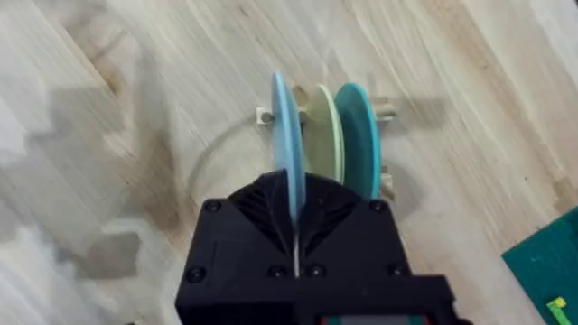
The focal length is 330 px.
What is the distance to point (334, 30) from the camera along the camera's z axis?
1.013ft

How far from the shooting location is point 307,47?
31.1 centimetres

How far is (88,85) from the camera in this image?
1.029 feet

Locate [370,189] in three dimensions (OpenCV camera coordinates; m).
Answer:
(0.049, 0.020, 0.210)

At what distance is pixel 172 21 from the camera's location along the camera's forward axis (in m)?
0.307

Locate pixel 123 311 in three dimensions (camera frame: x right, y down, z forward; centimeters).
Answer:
(-17.7, 16.0, 34.4)

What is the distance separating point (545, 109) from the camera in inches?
12.56

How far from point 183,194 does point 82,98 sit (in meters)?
0.132

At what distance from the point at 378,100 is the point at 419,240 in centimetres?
14.8

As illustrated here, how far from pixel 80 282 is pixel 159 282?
8.1 centimetres

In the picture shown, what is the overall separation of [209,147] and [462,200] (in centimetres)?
25.7

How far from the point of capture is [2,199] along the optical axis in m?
0.327

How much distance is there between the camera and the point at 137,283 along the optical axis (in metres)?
0.340

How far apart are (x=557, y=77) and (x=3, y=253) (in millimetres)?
574

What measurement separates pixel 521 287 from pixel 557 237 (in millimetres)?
62

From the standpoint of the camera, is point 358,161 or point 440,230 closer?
point 358,161

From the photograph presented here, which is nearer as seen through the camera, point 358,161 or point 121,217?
point 358,161

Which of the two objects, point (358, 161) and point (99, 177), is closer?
point (358, 161)

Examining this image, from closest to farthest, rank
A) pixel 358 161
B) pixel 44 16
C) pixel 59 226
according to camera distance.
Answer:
pixel 358 161 < pixel 44 16 < pixel 59 226

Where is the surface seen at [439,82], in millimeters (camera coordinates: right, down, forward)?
(140, -72, 315)

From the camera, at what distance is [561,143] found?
12.72 inches

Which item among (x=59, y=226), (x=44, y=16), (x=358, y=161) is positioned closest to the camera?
(x=358, y=161)

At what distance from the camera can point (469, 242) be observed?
336 millimetres
